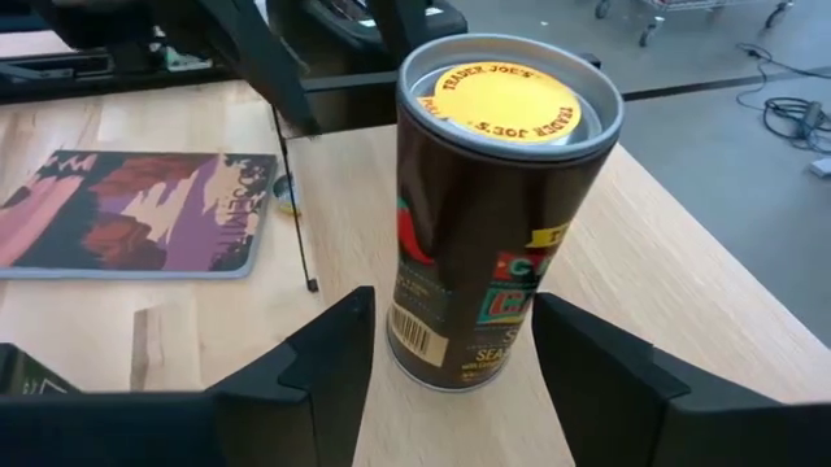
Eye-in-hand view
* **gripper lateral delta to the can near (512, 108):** Right by 1 centimetre.
